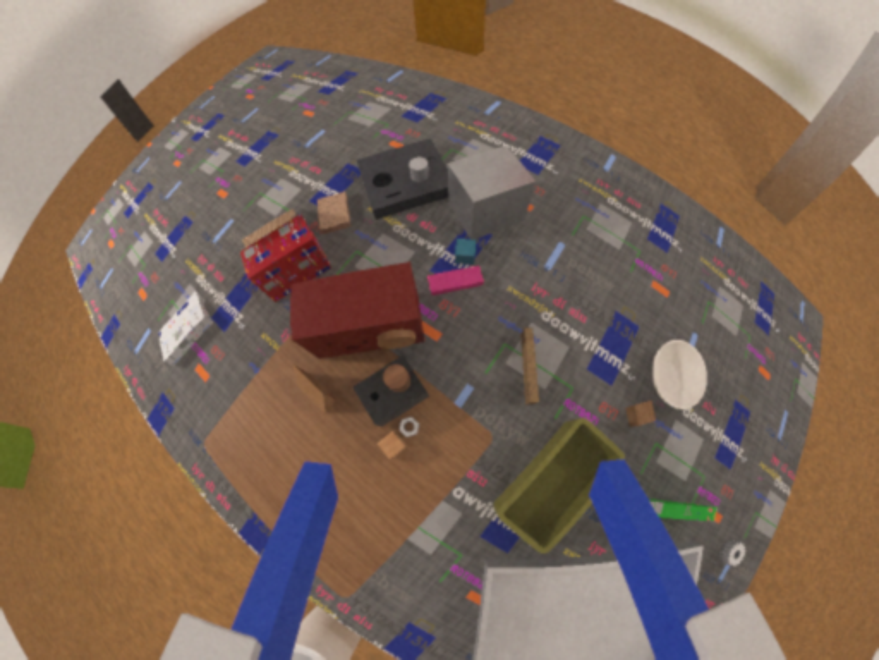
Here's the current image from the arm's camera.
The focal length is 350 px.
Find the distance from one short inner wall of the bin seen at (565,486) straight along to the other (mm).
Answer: 125 mm
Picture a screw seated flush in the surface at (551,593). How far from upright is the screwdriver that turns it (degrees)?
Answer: 0°
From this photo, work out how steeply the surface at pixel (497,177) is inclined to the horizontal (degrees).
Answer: 0°
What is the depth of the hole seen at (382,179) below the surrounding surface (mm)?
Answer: 17 mm
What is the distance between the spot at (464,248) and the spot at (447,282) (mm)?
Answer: 49 mm
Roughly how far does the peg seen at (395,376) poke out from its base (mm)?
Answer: 25 mm
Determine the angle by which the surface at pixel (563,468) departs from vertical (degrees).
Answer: 90°
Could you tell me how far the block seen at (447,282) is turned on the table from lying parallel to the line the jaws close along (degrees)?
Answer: 13°
